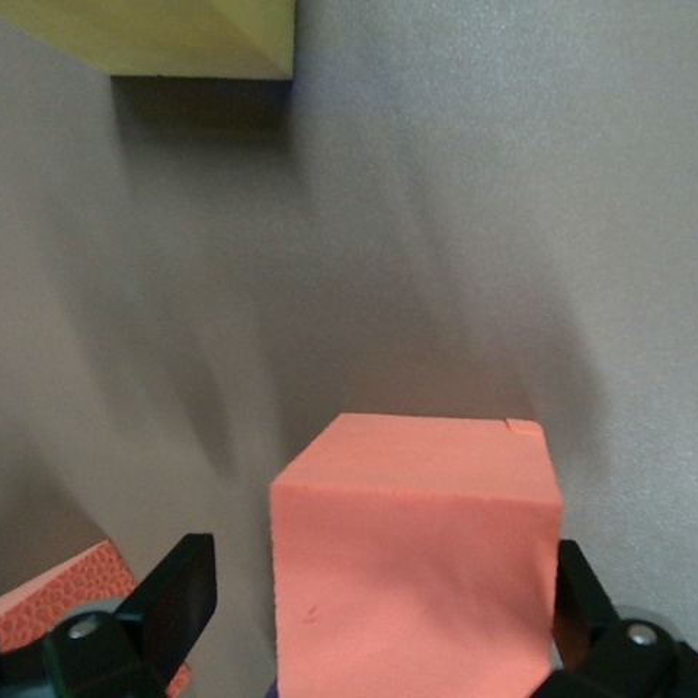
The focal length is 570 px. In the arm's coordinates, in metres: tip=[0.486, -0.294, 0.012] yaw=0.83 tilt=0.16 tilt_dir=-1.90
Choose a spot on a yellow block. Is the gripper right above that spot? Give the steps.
Yellow block: pixel (127, 37)
Going straight down, the gripper lands at: (382, 568)
Error right in the image ~ -0.057 m
Error up in the image ~ 0.145 m
Image right, in the arm's axes = (cos(yaw), sin(yaw)) = (cos(0.83), sin(0.83)) = (0.675, 0.738)
Image up, in the arm's axes = (-sin(yaw), cos(yaw)) = (-0.738, 0.675)
Move = error right * image right + error up * image up = -0.057 * (0.675, 0.738) + 0.145 * (-0.738, 0.675) = (-0.145, 0.056) m
Target = tip + move = (0.486, -0.294) + (-0.145, 0.056) = (0.341, -0.238) m
Length of the move = sqrt((-0.145)**2 + 0.056**2) = 0.155 m
Lined up (within 0.02 m)? 0.155 >= 0.02, so no
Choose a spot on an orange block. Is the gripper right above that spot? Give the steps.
Orange block: pixel (415, 524)
Going straight down, the gripper lands at: (382, 568)
Error right in the image ~ 0.016 m
Error up in the image ~ 0.034 m
Image right, in the arm's axes = (cos(yaw), sin(yaw)) = (cos(0.83), sin(0.83)) = (0.675, 0.738)
Image up, in the arm's axes = (-sin(yaw), cos(yaw)) = (-0.738, 0.675)
Move = error right * image right + error up * image up = 0.016 * (0.675, 0.738) + 0.034 * (-0.738, 0.675) = (-0.014, 0.035) m
Target = tip + move = (0.486, -0.294) + (-0.014, 0.035) = (0.472, -0.259) m
Length of the move = sqrt((-0.014)**2 + 0.035**2) = 0.038 m
Lined up (within 0.02 m)? 0.038 >= 0.02, so no
